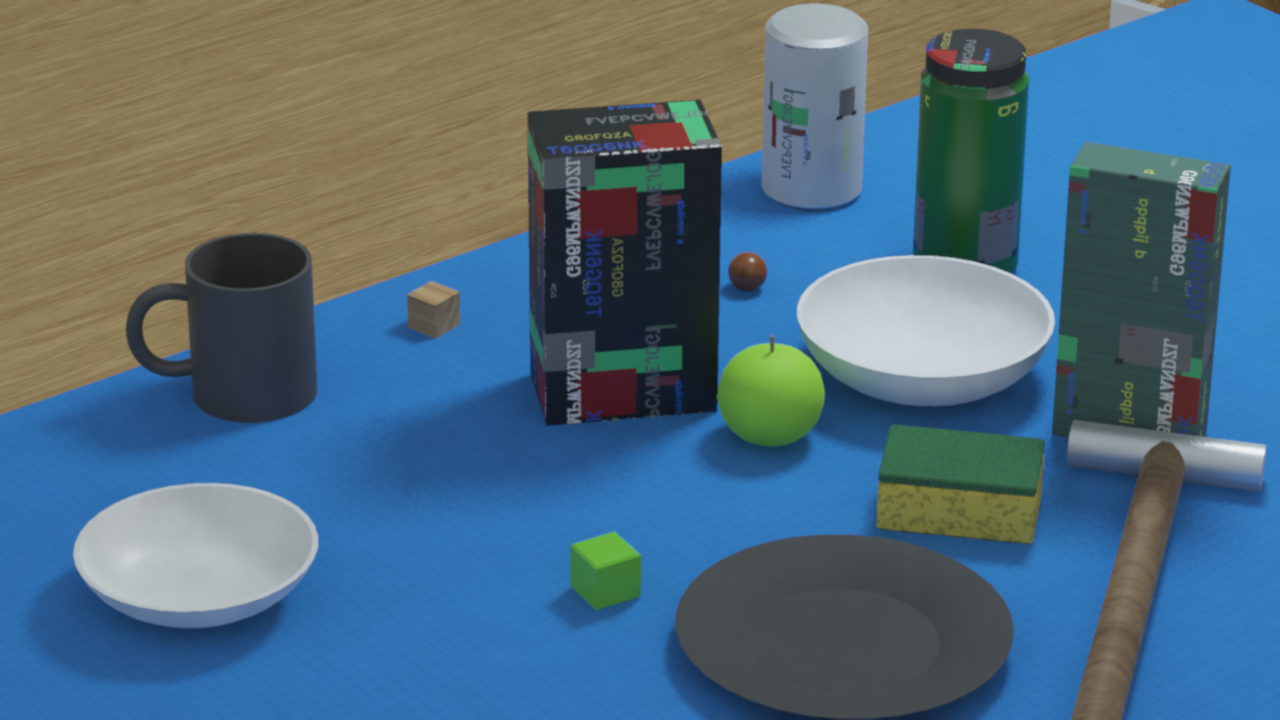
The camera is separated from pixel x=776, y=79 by 238 centimeters.
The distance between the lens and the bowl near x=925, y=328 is 226 centimeters.
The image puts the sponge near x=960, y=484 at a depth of 204 centimeters.
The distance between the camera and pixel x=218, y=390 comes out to 216 centimeters.
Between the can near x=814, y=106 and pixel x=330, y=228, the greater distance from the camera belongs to pixel x=330, y=228.
